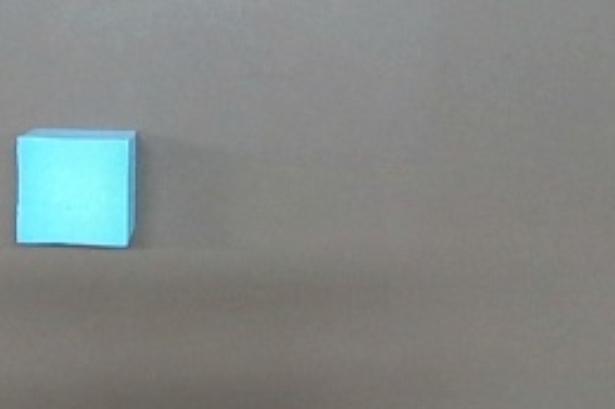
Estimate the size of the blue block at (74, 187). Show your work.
True size ~ 6.6 cm
Endpoints: (17, 187), (134, 187)
Size in the image = 134 - 17 = 117 px
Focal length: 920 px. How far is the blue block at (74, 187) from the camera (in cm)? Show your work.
Depth = focal length * true size / size in the image = 920 * 6.6 / 117 = 51.9 cm
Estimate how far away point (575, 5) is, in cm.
54.3
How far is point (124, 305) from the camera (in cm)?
58.2
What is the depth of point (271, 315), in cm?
58.4
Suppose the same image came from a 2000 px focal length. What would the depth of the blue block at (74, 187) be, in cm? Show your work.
Depth = focal length * true size / size in the image = 2000 * 6.6 / 117 = 112.8 cm
